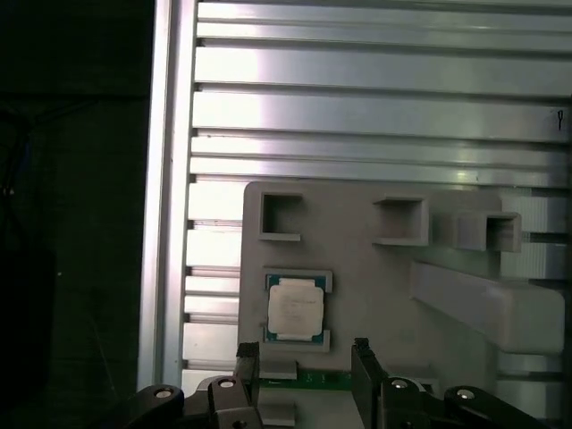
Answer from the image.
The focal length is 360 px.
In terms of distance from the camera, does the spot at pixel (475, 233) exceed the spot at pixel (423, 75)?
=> Nope
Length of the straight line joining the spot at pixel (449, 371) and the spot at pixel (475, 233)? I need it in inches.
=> 4.7
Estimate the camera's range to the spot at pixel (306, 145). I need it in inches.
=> 12.1
